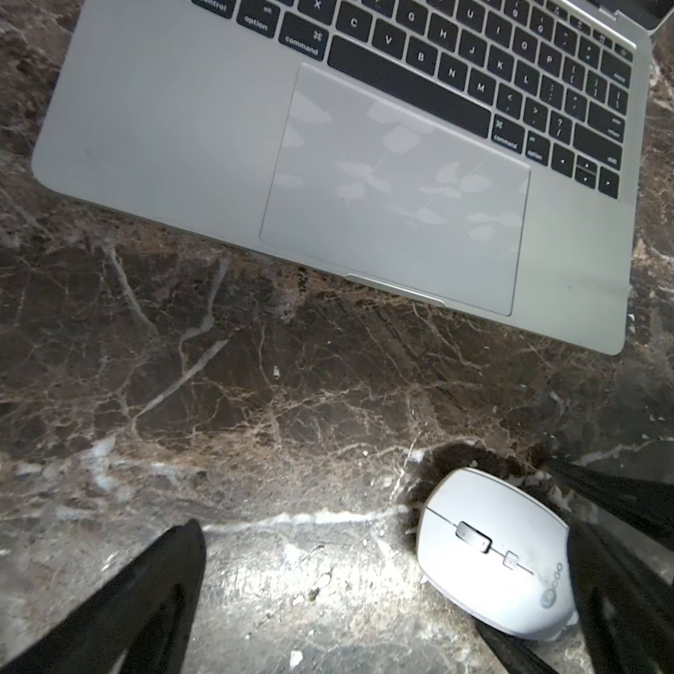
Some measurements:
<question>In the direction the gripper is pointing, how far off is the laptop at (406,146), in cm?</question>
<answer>15.1</answer>
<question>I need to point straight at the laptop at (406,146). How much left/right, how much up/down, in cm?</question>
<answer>right by 1.2; up by 7.8</answer>
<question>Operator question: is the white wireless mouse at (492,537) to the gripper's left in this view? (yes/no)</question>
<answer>no</answer>
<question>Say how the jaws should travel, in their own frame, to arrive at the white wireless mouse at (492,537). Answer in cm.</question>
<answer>right by 5.1; down by 7.4; forward by 5.4</answer>
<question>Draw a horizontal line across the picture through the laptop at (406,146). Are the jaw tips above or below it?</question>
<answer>below</answer>
